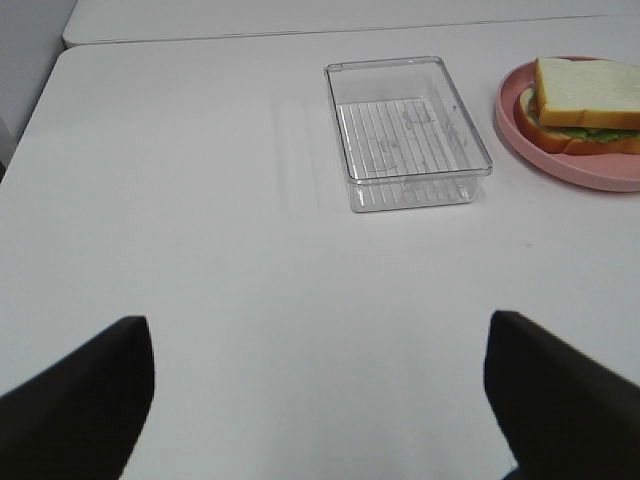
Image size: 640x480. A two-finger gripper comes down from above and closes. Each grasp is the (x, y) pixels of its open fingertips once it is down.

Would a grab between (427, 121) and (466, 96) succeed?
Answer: Yes

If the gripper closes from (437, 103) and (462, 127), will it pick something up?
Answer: No

